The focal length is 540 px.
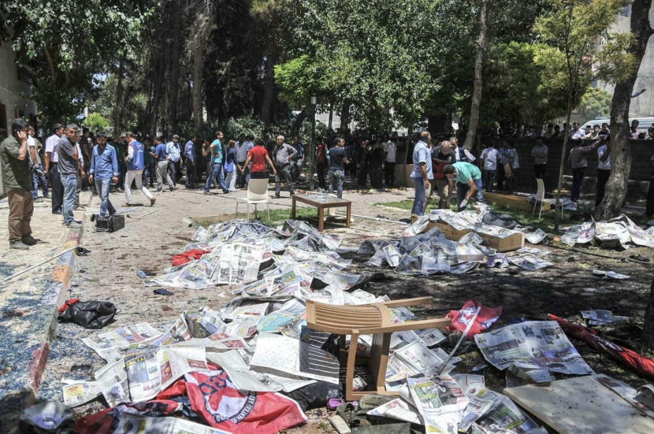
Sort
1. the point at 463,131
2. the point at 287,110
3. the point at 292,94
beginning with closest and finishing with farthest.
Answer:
the point at 292,94
the point at 463,131
the point at 287,110

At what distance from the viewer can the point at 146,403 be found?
3.21 m

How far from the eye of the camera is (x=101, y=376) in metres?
3.64

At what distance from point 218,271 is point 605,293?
14.7ft

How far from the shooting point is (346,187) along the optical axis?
1889cm

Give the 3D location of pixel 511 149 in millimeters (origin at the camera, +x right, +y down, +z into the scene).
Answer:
(5648, -2085, 16422)

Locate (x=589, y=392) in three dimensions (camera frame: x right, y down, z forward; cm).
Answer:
(173, 116, 352)

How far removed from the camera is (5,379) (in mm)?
3504

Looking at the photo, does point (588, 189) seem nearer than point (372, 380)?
No

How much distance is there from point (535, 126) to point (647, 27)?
13137 millimetres

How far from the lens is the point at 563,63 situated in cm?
976

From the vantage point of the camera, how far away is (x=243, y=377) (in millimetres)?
3506

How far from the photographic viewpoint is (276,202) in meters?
14.2

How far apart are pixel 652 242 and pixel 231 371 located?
7.84 metres

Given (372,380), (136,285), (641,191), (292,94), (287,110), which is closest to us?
(372,380)

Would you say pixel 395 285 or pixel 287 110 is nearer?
pixel 395 285

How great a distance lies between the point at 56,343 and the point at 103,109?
53081mm

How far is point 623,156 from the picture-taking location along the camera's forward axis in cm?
1064

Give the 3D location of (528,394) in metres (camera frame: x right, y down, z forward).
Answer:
(1.31, 1.15, 3.47)

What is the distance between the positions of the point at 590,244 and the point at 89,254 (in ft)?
25.6

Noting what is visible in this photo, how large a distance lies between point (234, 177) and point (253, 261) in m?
10.5

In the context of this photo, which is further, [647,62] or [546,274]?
[647,62]

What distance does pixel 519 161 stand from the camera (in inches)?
750
